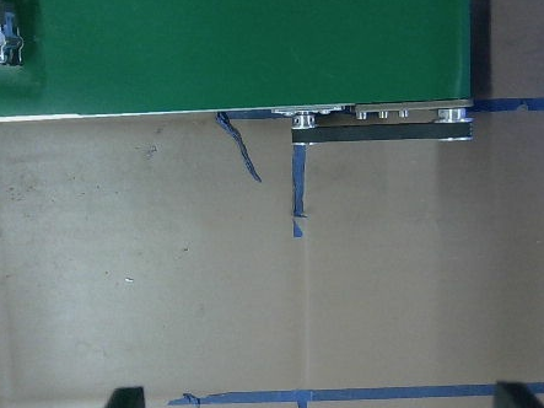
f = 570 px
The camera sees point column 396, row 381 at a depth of 0.481 m.
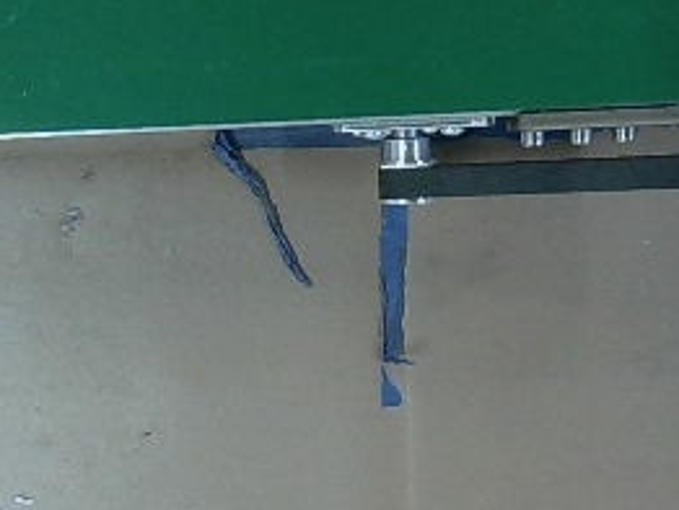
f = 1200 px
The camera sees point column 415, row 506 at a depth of 0.446 m.
